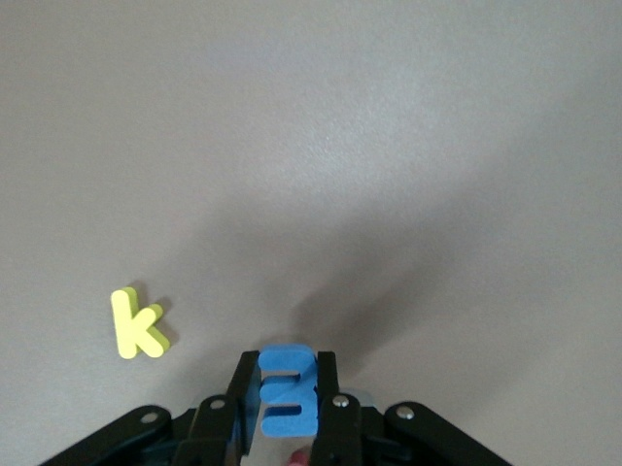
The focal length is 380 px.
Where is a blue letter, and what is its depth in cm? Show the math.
Pixel: (288, 389)
Edges: (287, 345), (290, 437)
Span in pixels = √((290 − 287)² + (437 − 345)²) = 92 px
Physical span ≈ 3.5 cm
Depth = focal length × physical span / span in pixels = 380 × 3.5 / 92 = 14.5 cm
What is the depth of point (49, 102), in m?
0.172
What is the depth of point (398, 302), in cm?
17.3
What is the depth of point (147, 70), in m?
0.168
